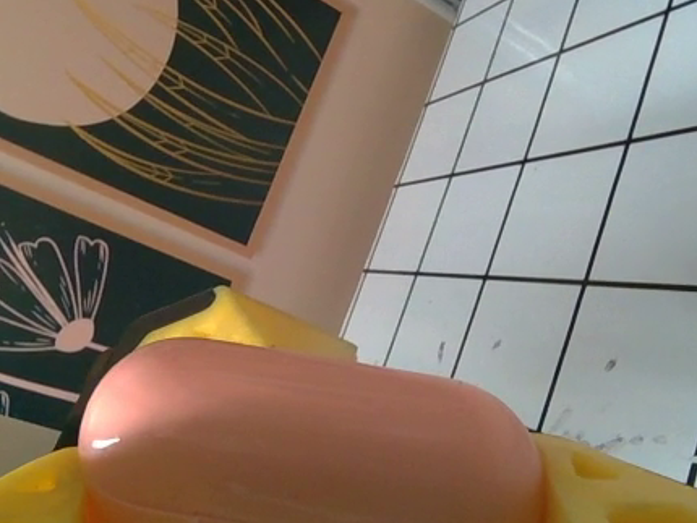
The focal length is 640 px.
So which is further, the surface at x=663, y=258 or the surface at x=85, y=73?
=> Comparing the surface at x=85, y=73 and the surface at x=663, y=258, the more distant object is the surface at x=85, y=73.
From the camera, how far is the surface at x=34, y=478, in mm? Roughly is fine.
=> The surface at x=34, y=478 sits 79 mm from the camera.
what depth is the surface at x=360, y=352 at
(Unit: mm) Roughly is fine.
=> The range from the camera to the surface at x=360, y=352 is 633 mm.
Which one is more in the foreground, the surface at x=404, y=420 or the surface at x=399, y=203?
=> Between the surface at x=404, y=420 and the surface at x=399, y=203, the one more in the foreground is the surface at x=404, y=420.
